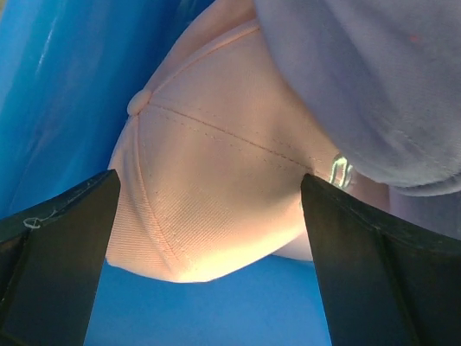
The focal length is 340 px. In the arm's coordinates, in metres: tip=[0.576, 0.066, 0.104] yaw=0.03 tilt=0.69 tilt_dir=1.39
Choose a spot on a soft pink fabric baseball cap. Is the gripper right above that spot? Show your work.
Soft pink fabric baseball cap: at (214, 191)
Spot straight below the gripper: (209, 178)
Offset right in the picture ≈ 0.001 m
Offset up in the picture ≈ -0.003 m
Picture right, in the arm's axes = (cos(yaw), sin(yaw)) = (cos(0.03), sin(0.03)) = (1.000, 0.030)
Picture up, in the arm's axes = (-sin(yaw), cos(yaw)) = (-0.030, 1.000)
Move = offset right · picture right + offset up · picture up = 0.001 · (1.000, 0.030) + (-0.003) · (-0.030, 1.000) = (0.001, -0.003) m
Goal = tip + move = (0.576, 0.066) + (0.001, -0.003) = (0.577, 0.063) m
Length of the move = √(0.001² + (-0.003)²) = 0.003 m
Lined up (within 0.02 m)? 0.003 < 0.02, so yes
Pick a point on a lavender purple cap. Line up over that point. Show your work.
Lavender purple cap: at (370, 44)
Spot straight below the gripper: (209, 178)
Offset right in the picture ≈ 0.046 m
Offset up in the picture ≈ 0.056 m
Picture right, in the arm's axes = (cos(yaw), sin(yaw)) = (cos(0.03), sin(0.03)) = (1.000, 0.030)
Picture up, in the arm's axes = (-sin(yaw), cos(yaw)) = (-0.030, 1.000)
Move = offset right · picture right + offset up · picture up = 0.046 · (1.000, 0.030) + 0.056 · (-0.030, 1.000) = (0.044, 0.057) m
Goal = tip + move = (0.576, 0.066) + (0.044, 0.057) = (0.620, 0.123) m
Length of the move = √(0.044² + 0.057²) = 0.072 m
Lined up to begin with (within 0.02 m)? 0.072 ≥ 0.02, so no
